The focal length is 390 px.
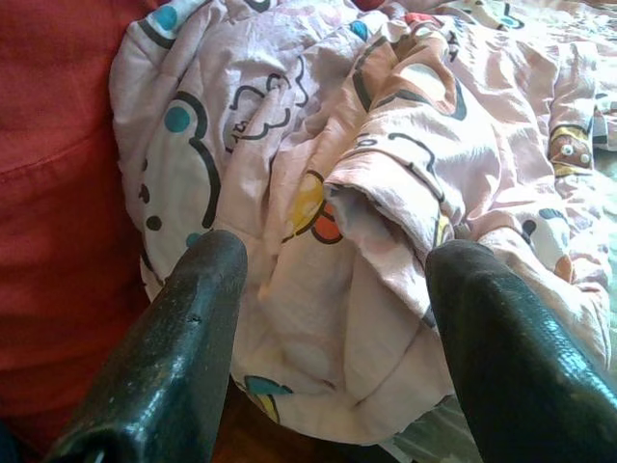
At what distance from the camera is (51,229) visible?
40.8 centimetres

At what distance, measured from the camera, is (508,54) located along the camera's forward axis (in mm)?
445

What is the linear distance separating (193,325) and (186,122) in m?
0.36

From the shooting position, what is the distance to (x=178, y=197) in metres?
0.40

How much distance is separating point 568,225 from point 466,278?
31.4 cm

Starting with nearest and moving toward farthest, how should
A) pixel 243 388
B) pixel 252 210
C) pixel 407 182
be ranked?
1. pixel 407 182
2. pixel 252 210
3. pixel 243 388

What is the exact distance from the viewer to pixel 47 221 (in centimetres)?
40.0

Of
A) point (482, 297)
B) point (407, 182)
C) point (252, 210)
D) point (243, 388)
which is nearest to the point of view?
point (482, 297)

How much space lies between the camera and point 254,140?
1.228 feet

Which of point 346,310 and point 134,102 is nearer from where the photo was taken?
point 346,310

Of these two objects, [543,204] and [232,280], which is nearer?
[232,280]

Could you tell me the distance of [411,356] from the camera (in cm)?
29.4

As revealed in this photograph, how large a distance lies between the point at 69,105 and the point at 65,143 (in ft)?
0.12

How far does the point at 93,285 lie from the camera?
0.47 meters

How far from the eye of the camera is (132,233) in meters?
0.50

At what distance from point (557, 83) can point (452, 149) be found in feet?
0.80

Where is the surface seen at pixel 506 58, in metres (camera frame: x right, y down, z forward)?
(0.229, -0.198, 0.443)

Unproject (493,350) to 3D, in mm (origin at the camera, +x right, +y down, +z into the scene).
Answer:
(33, 21, 68)

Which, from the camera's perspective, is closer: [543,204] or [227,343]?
[227,343]

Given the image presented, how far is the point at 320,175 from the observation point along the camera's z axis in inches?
13.25

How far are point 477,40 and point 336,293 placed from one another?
1.178 feet

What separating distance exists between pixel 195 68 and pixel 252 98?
0.207 ft

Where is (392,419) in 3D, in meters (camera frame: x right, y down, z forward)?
(0.072, 0.158, 0.325)
